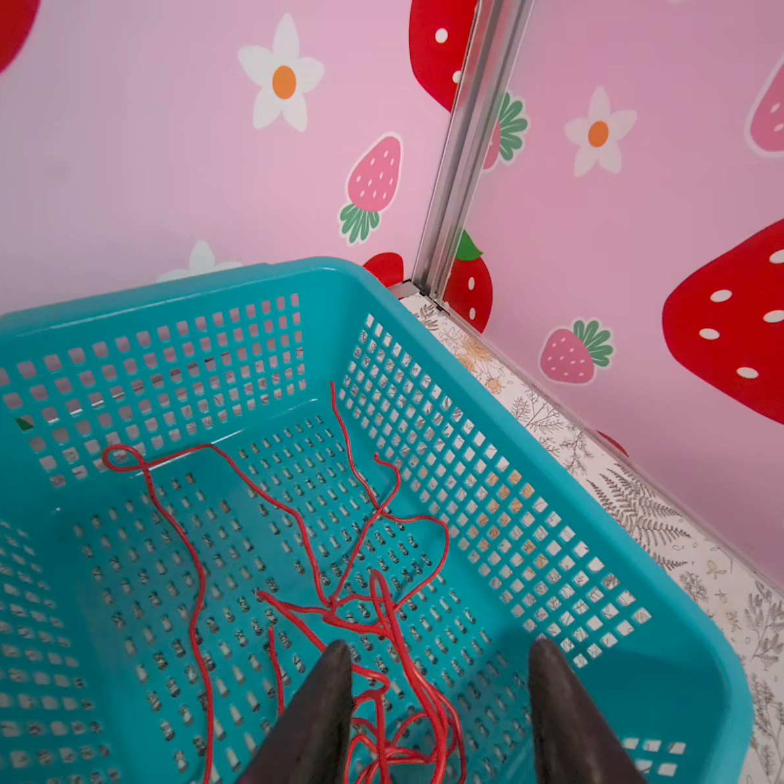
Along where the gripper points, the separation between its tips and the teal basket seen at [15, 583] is 8.6 cm.
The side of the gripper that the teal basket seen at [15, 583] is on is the left.
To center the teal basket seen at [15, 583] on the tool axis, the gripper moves 19.2 cm left and 6.6 cm down.
